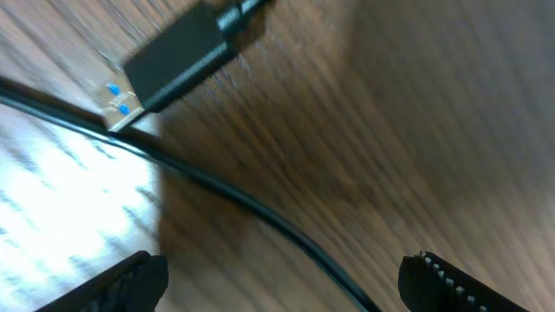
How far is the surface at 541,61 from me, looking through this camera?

The estimated depth of the surface at 541,61 from the camera is 103 mm.

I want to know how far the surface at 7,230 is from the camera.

From where the picture was taken, the surface at 7,230 is about 95 mm away.

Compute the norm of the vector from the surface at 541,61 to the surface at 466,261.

The estimated distance from the surface at 466,261 to the surface at 541,61 is 78 mm.

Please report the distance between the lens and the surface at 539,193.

The surface at 539,193 appears at a camera distance of 118 mm.

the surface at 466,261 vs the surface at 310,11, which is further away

Of the pair the surface at 466,261 and the surface at 310,11, the one farther out is the surface at 466,261.

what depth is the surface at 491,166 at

From the look of it, the surface at 491,166 is 112 mm from the camera.

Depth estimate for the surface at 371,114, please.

The depth at the surface at 371,114 is 101 mm.

